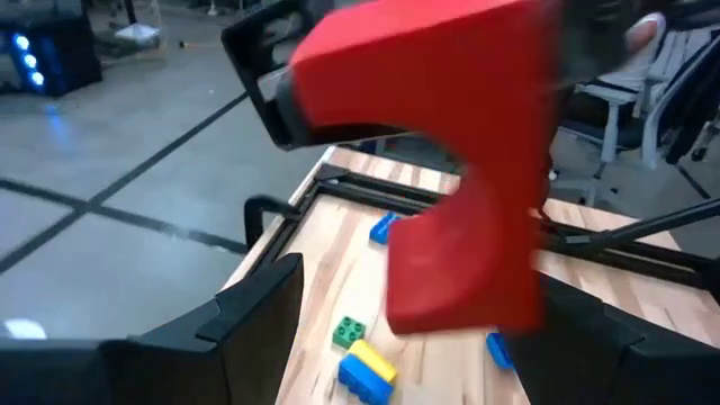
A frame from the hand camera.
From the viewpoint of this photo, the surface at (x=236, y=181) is 215.3cm away.
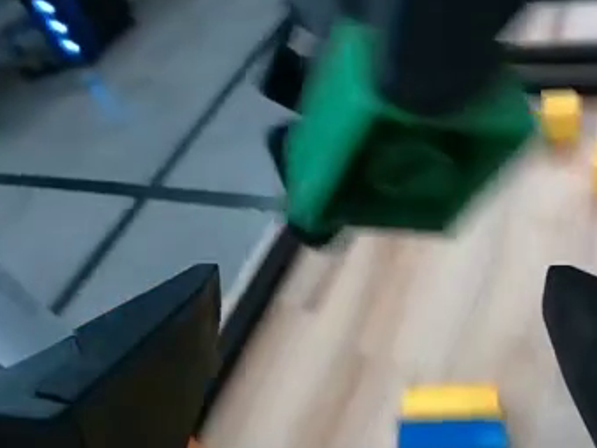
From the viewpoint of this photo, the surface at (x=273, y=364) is 46.0cm away.
